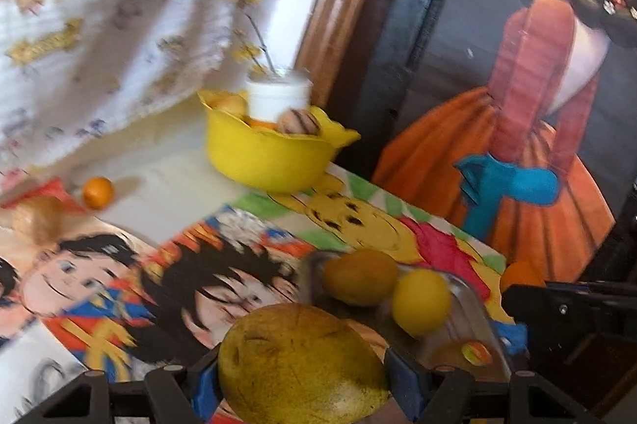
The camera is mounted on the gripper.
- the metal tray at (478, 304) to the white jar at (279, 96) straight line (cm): 32.9
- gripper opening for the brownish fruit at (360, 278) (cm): 6.9
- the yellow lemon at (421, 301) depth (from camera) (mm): 300
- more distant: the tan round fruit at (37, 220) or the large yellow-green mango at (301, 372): tan round fruit
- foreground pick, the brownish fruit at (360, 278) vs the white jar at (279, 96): brownish fruit
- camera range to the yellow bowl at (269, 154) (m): 0.410
